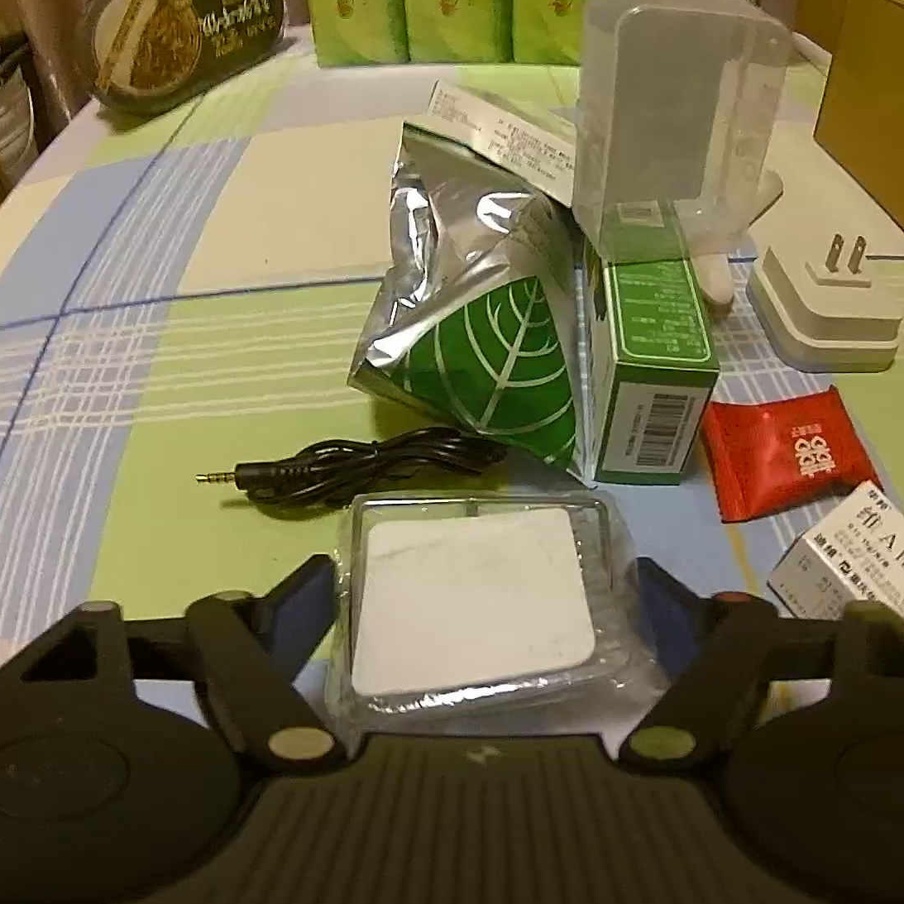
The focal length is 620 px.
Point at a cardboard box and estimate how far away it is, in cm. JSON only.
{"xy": [652, 370], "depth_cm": 16.1}
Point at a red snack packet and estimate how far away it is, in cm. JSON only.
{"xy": [777, 456], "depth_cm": 18.7}
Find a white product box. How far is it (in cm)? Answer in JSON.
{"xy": [864, 553], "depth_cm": 14.7}
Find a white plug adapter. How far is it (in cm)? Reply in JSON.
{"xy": [827, 318], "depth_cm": 21.7}
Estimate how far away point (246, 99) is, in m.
0.410
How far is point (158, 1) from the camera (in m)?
0.357
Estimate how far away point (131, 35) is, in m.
0.351
